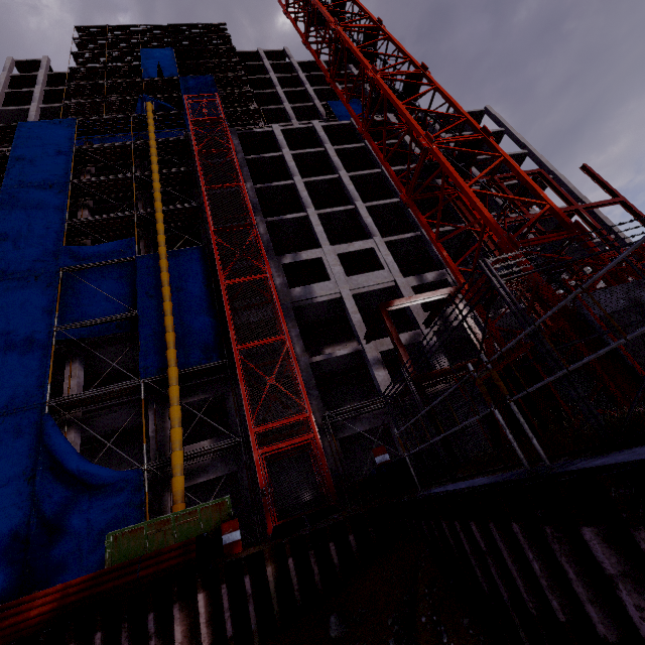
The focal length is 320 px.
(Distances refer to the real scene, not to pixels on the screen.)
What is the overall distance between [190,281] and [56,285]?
707 cm

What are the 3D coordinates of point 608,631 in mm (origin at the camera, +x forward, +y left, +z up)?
(2736, -2424, -2621)

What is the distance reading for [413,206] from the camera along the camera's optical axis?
12875mm

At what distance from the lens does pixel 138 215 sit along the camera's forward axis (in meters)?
21.4

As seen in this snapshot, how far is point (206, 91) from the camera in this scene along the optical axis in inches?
1460

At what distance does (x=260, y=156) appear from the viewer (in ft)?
93.1

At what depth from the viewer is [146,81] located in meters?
37.8

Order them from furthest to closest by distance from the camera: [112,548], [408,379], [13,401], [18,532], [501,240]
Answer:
[13,401], [18,532], [112,548], [501,240], [408,379]

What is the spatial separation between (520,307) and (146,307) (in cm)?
1791

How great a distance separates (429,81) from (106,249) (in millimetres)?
19173

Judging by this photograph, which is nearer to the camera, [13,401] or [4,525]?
[4,525]

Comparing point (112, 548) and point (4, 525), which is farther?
point (4, 525)

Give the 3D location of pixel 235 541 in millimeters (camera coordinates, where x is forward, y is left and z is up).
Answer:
(9953, 2690, -6765)

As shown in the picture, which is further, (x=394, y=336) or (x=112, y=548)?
(x=394, y=336)

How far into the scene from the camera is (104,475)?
1284 centimetres

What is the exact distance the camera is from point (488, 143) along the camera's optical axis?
1152 cm

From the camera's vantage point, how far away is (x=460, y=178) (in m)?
10.1

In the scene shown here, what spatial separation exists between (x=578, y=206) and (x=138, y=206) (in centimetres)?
3068

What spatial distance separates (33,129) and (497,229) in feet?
109

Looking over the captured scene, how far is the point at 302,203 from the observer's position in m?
25.6

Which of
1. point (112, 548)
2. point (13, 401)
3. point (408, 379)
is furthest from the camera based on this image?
point (13, 401)

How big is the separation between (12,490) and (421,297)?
63.7 ft

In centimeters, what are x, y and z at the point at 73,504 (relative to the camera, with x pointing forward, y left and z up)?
(1255, 971, -708)
